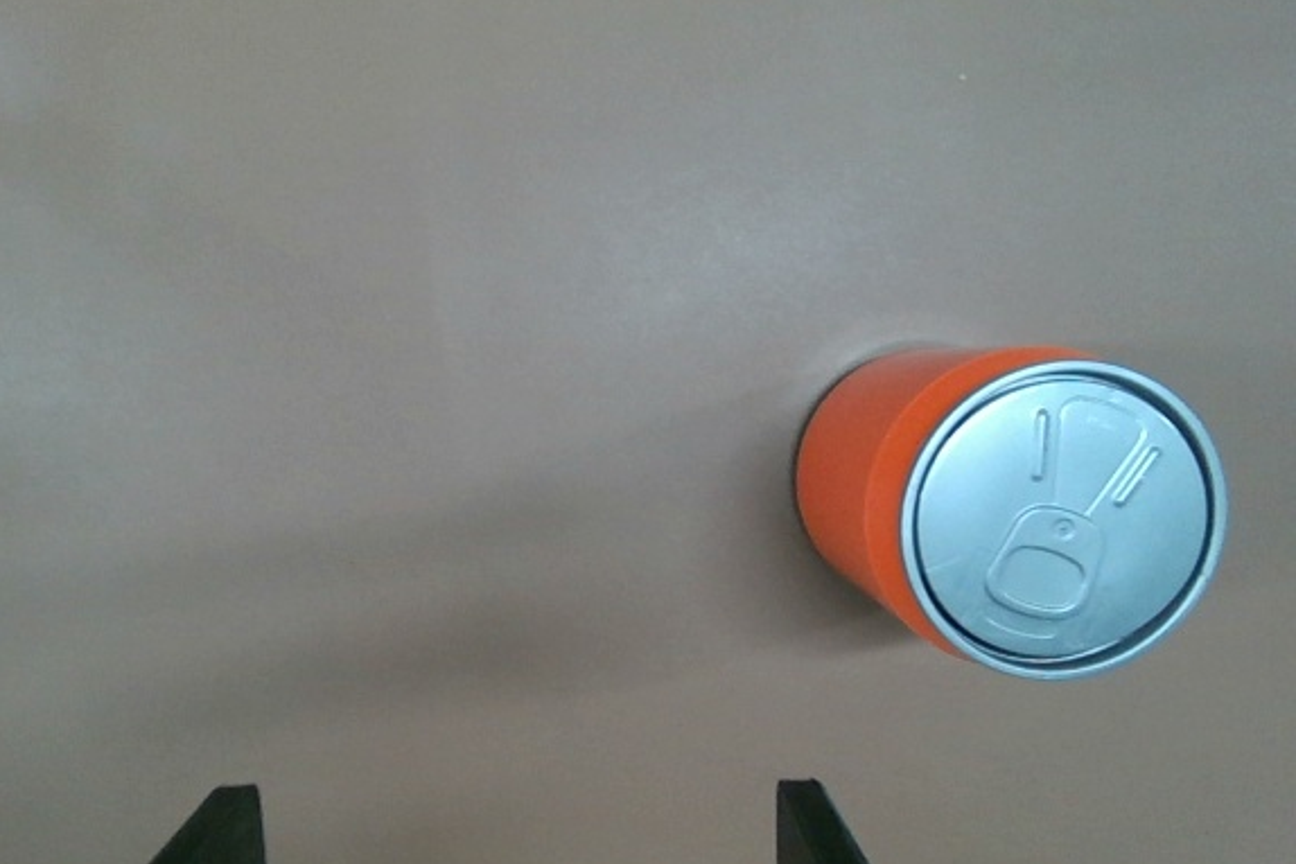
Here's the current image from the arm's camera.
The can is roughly 16.6 centimeters across.
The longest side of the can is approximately 24.5 centimeters.
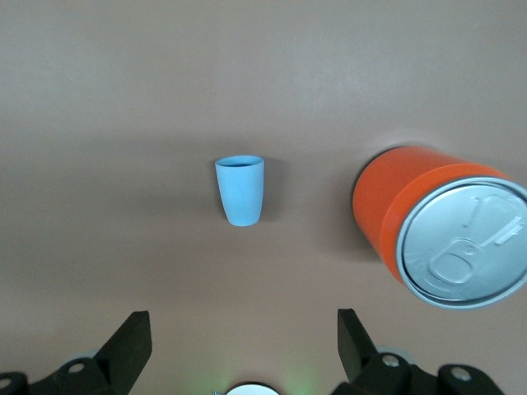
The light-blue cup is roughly 7.0 centimeters across.
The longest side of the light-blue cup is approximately 12.0 centimeters.
